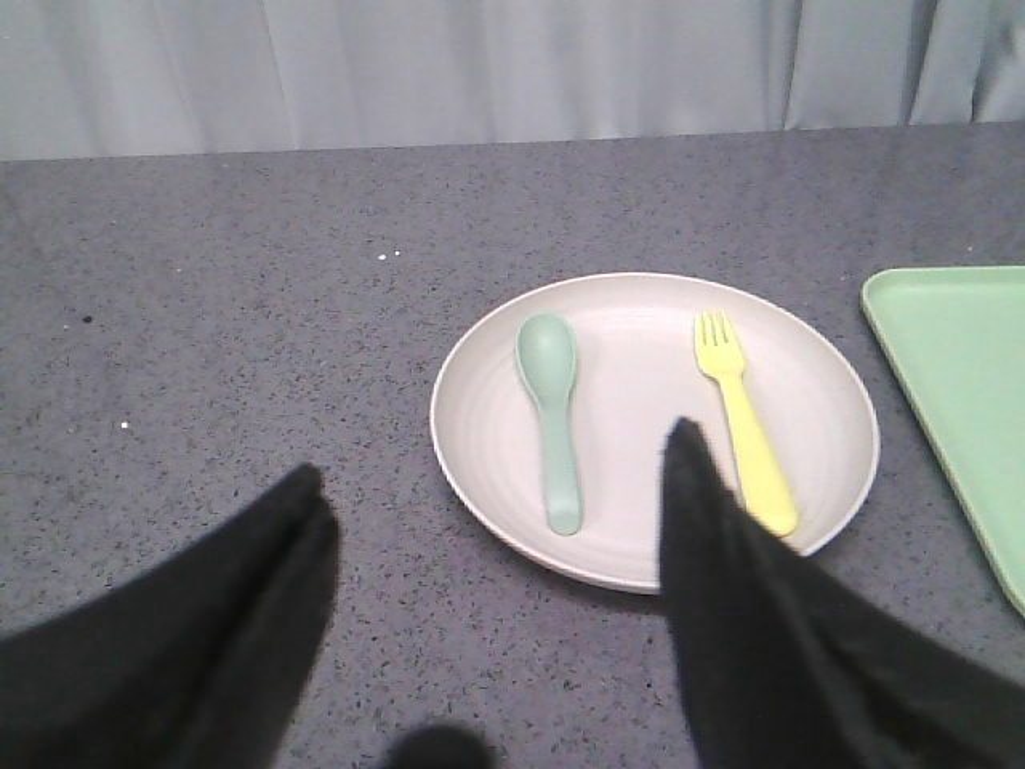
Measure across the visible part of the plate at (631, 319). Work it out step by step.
Actual span ≈ 21.9 cm
Edges: (448, 477), (855, 375)
Span in pixels = √((855 - 448)² + (477 - 375)²) = 420 px
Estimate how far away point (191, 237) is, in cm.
61.2
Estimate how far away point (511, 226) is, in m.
0.602
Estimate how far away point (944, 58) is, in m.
0.670
